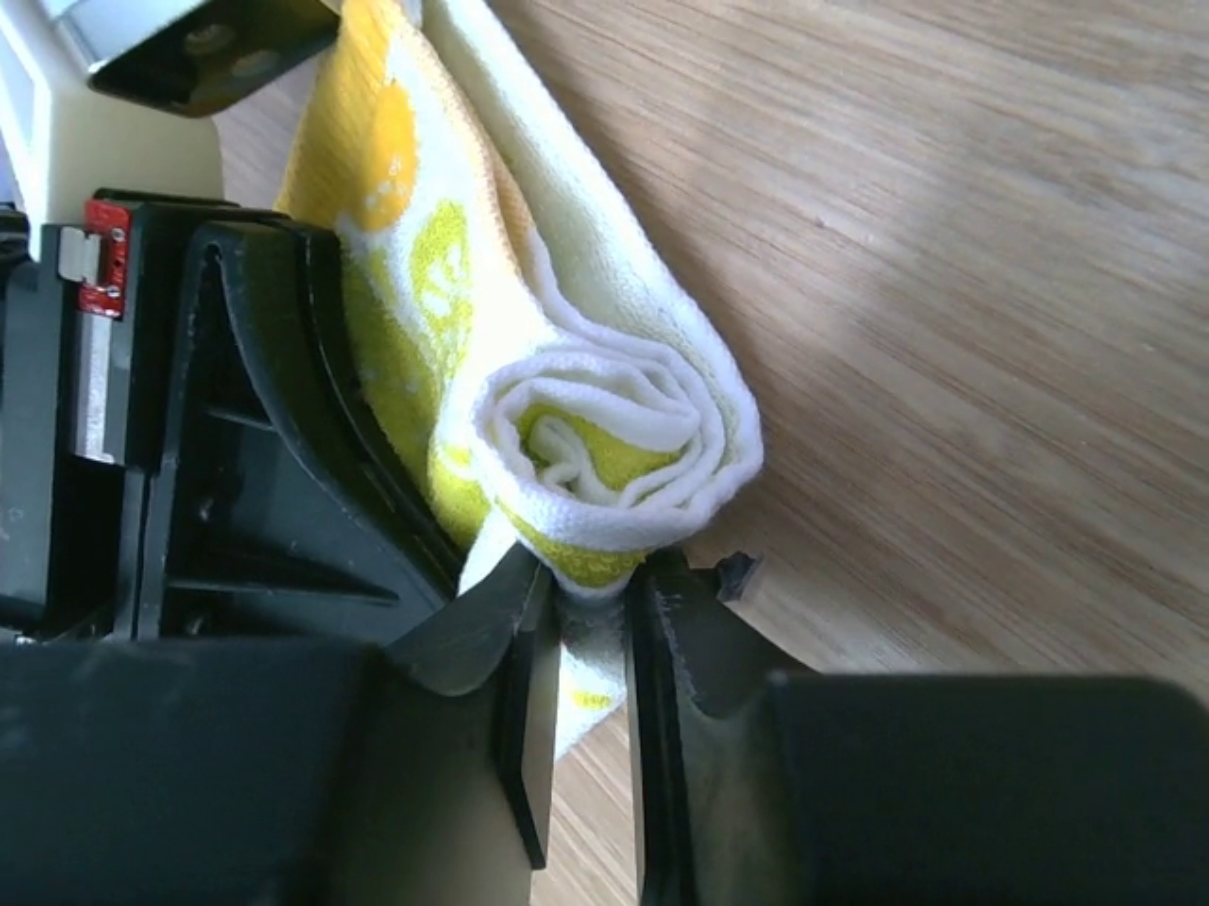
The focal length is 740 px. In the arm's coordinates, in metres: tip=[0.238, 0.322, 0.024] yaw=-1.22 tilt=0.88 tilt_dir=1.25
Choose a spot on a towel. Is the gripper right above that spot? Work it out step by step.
Towel: pixel (560, 397)
Going straight down, the gripper lands at: (632, 522)
Offset right in the image ~ 0.010 m (measured in the arm's xy plane; from this camera angle, the point appears left of the landing spot)
Offset up in the image ~ 0.036 m
Image right, in the arm's axes = (cos(yaw), sin(yaw)) = (cos(-1.22), sin(-1.22)) = (0.344, -0.939)
Image up, in the arm's axes = (-sin(yaw), cos(yaw)) = (0.939, 0.344)
Move = offset right * image right + offset up * image up = 0.010 * (0.344, -0.939) + 0.036 * (0.939, 0.344) = (0.037, 0.003) m
New position = tip + move = (0.238, 0.322) + (0.037, 0.003) = (0.275, 0.325) m
Distance to move = sqrt(0.037**2 + 0.003**2) = 0.037 m
Lined up (within 0.02 m)? 0.037 >= 0.02, so no
